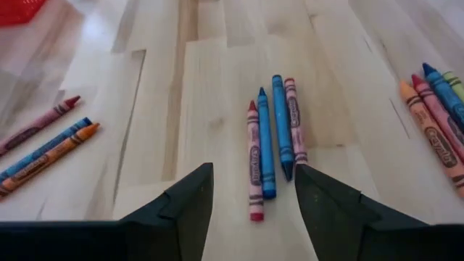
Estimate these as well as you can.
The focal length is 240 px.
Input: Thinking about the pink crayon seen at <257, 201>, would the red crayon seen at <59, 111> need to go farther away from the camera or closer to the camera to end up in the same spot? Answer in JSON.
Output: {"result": "closer"}
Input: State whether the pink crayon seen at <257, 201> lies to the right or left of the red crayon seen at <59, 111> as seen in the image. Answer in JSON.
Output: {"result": "right"}
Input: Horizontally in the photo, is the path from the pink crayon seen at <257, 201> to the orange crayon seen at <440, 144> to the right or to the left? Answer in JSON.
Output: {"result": "right"}
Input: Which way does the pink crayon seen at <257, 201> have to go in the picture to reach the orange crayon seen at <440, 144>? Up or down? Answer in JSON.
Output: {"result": "up"}
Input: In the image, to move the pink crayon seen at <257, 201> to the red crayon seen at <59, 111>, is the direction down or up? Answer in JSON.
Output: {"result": "up"}
